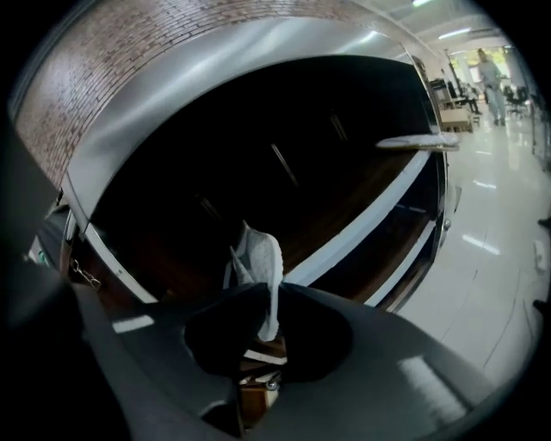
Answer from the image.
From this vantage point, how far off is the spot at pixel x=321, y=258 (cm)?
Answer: Close to 19.0 cm.
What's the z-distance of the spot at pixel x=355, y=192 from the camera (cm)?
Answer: Close to 26.6 cm.
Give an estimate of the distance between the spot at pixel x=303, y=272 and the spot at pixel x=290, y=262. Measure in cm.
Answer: Roughly 3.2 cm.
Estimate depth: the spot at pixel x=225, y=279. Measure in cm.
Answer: Roughly 28.1 cm.
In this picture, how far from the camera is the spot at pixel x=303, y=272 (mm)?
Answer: Around 188 mm.
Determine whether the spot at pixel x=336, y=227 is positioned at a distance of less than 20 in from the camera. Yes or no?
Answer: Yes.
